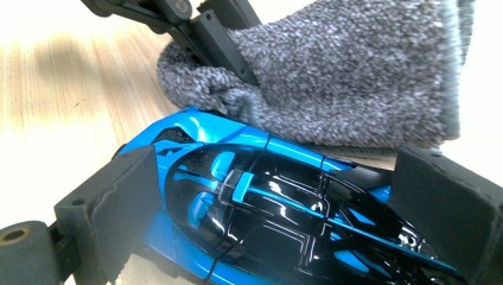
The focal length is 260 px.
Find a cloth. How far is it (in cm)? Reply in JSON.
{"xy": [356, 71], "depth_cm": 10.5}
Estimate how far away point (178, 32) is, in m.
0.104
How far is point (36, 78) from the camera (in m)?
0.161
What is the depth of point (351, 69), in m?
0.105
